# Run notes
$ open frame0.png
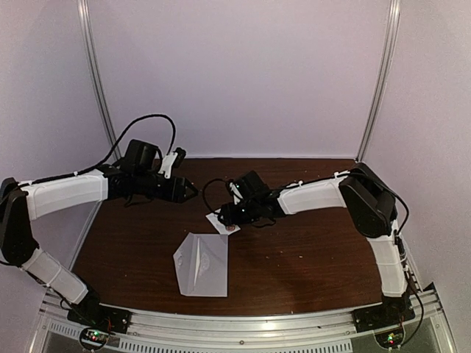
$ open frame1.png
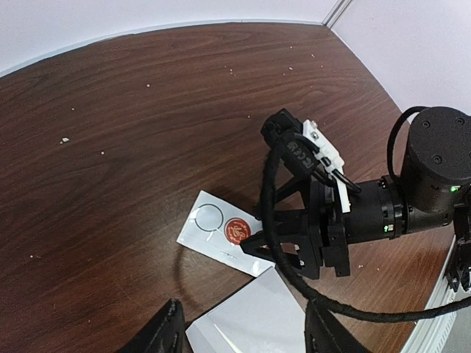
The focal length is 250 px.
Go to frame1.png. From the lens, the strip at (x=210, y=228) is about 0.27 metres away.
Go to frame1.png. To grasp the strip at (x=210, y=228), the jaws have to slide left.
